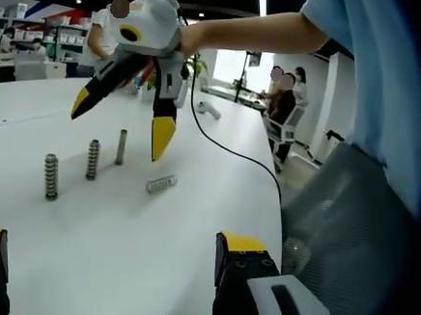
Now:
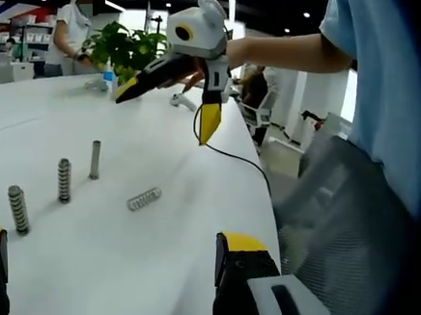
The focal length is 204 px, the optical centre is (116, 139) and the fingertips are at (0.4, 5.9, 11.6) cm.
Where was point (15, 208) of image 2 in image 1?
[50, 173]
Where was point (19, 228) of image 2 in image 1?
[49, 194]
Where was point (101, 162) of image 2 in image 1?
[127, 149]
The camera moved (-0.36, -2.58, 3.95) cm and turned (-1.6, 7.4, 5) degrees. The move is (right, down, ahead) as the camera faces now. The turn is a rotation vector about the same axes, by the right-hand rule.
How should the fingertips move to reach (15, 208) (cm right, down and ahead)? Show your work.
Match in image 1: (50, 173)
Lens distortion: too large to triangulate
Depth ≈ 16.8 cm
Right of the camera ≈ -9.4 cm
Down from the camera ≈ 6.5 cm
Offset = (right, down, depth) − fingertips = (-9.4, 6.5, 16.8) − (0.4, 5.9, 11.6) = (-9.8, 0.6, 5.2) cm
Between the fingers? no
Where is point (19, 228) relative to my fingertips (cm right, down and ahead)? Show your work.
Match in image 1: (49, 194)
Lens distortion: too large to triangulate
Depth ≈ 18.0 cm
Right of the camera ≈ -10.0 cm
Down from the camera ≈ 9.2 cm
Offset = (right, down, depth) − fingertips = (-10.0, 9.2, 18.0) − (0.4, 5.9, 11.6) = (-10.4, 3.3, 6.4) cm
Between the fingers? no
